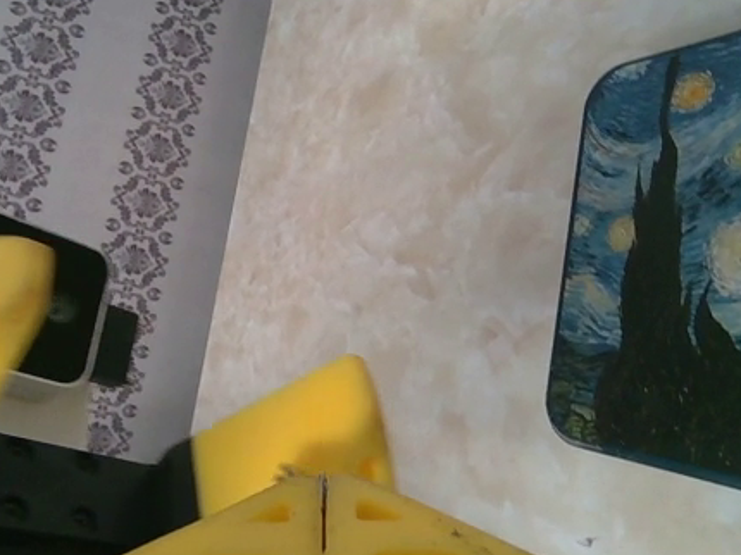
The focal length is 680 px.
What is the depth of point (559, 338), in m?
0.227
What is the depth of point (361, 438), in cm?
11.6
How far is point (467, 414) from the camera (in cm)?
35.3
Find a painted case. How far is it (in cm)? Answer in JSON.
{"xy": [714, 343], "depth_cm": 18.3}
